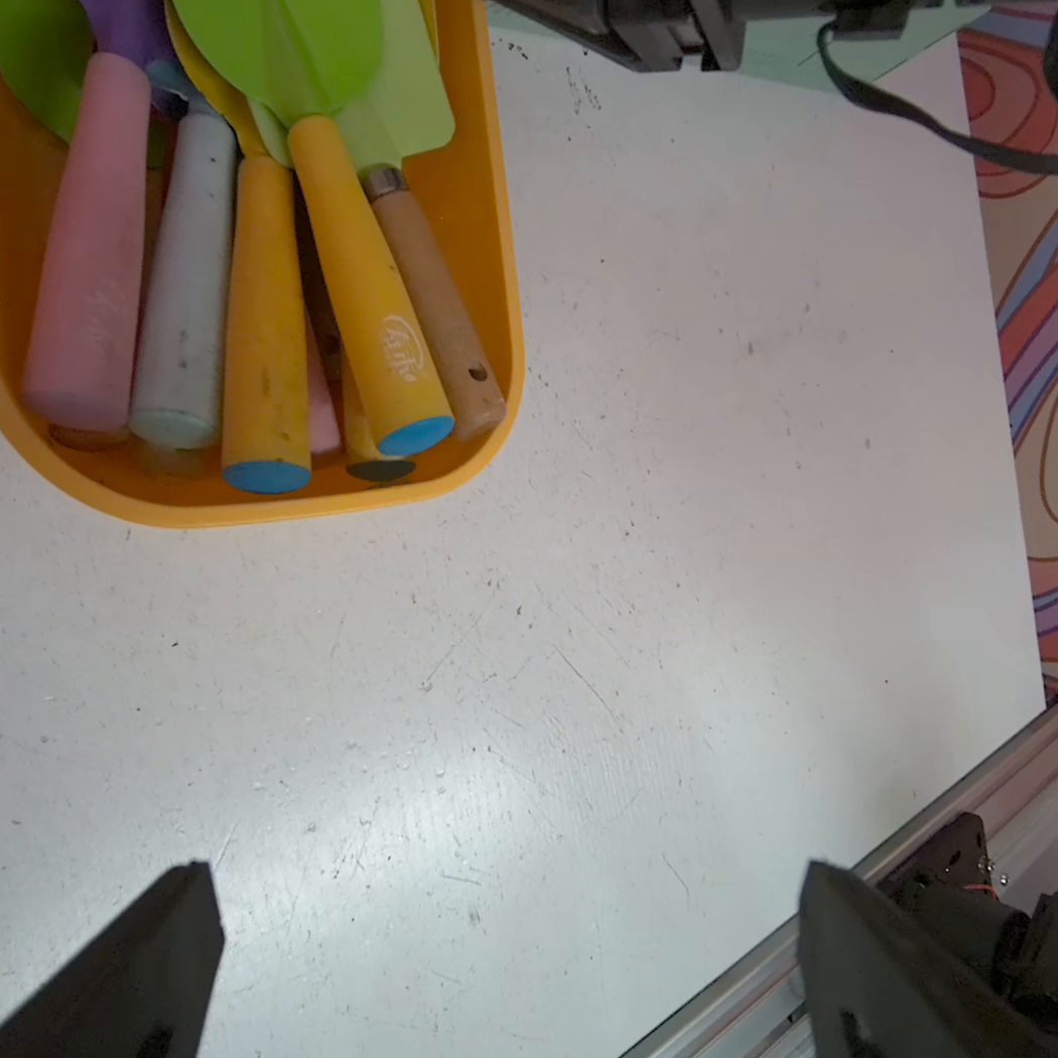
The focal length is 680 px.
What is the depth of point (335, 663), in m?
0.274
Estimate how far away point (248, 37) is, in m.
0.213
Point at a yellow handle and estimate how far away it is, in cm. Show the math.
Location: (402, 394)
Opposite edges: (305, 118), (421, 450)
Span in the image = sqrt((421 - 305)^2 + (450 - 118)^2) = 352 px
Actual span ≈ 10.9 cm
Depth = focal length * actual span / span in the image = 680 * 10.9 / 352 = 21.1 cm
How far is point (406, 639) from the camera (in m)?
0.291
